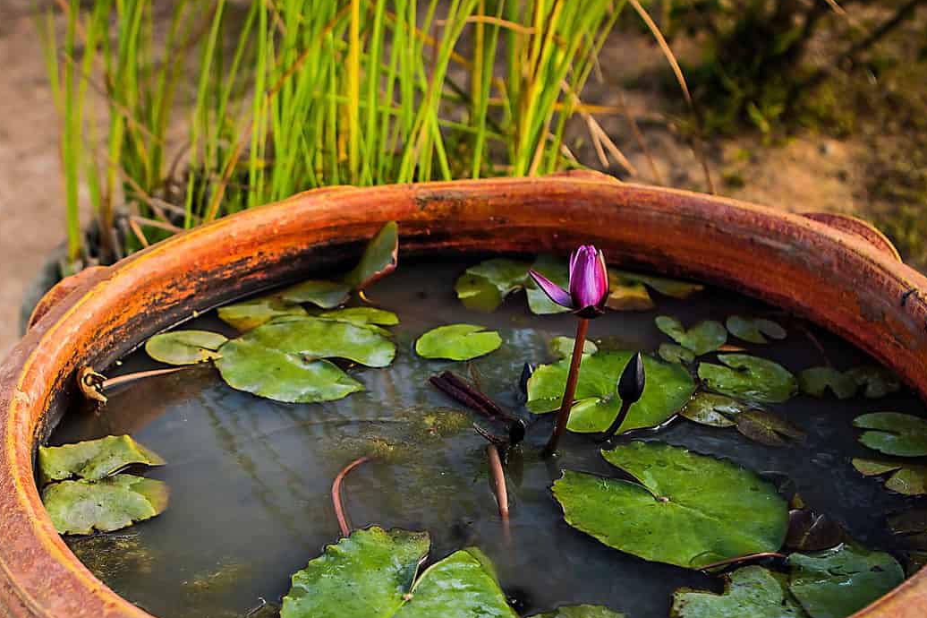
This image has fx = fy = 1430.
The Euclidean distance from the green lily pad at 392,606 to the flower stem at 568,390 measures 19.0 cm.
The longest side of the floating leaf at 675,507 is approximately 14.8 cm.
The green lily pad at 392,606 appears at a camera distance of 82.0 cm.
